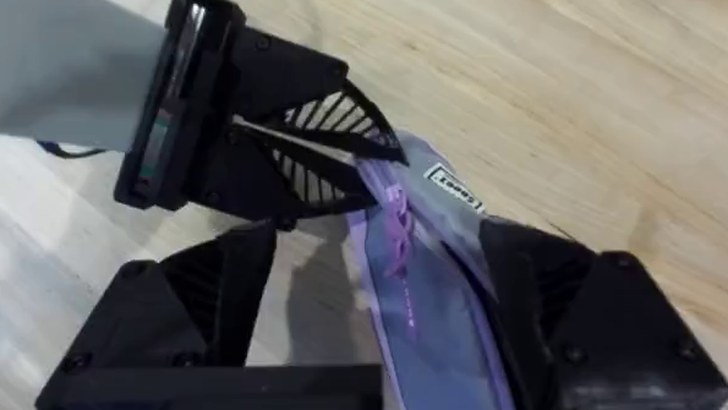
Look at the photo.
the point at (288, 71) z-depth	8.1 inches.
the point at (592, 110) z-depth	12.2 inches.
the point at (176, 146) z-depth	7.6 inches.
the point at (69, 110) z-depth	6.5 inches.
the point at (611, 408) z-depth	3.8 inches.
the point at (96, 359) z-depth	4.4 inches.
